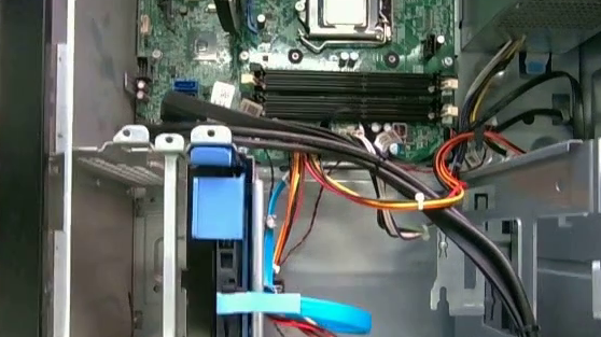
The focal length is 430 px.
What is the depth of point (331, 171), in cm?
33.5
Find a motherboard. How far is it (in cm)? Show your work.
Location: (334, 46)
Opposite edges: (138, 61), (453, 64)
Apparent size = √((453 - 138)² + (64 - 61)²) = 315 px
Physical size ≈ 24.0 cm
Depth = focal length · physical size / apparent size = 430 · 24.0 / 315 = 32.8 cm
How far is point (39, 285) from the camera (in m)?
0.164
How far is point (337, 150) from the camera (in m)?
0.263
